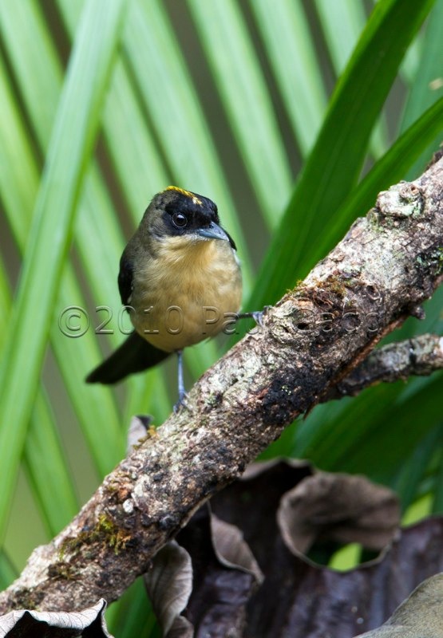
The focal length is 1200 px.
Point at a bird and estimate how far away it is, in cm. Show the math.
Location: (174, 285)
Edge pixels: (145, 369), (204, 197)
Apparent size = √((204 - 145)² + (369 - 197)²) = 182 px
Actual size ≈ 8.5 cm
Depth = focal length × actual size / apparent size = 1200 × 8.5 / 182 = 56.0 cm
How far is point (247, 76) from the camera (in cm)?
59.9
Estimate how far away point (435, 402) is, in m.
0.50
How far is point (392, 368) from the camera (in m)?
0.45
